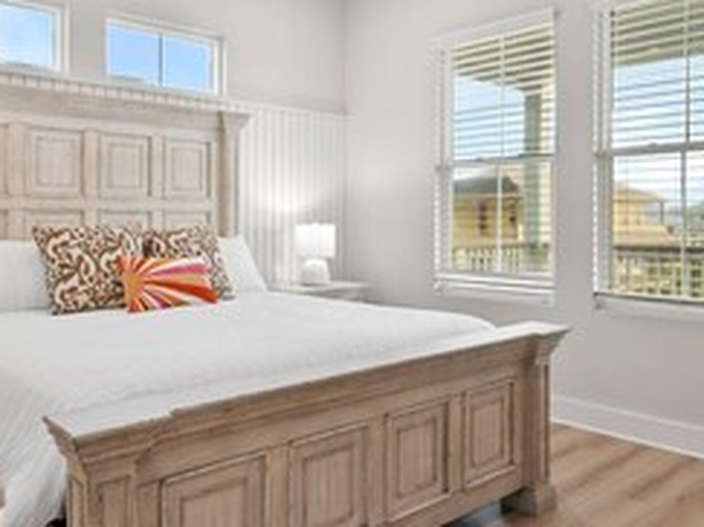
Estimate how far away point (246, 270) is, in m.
3.965
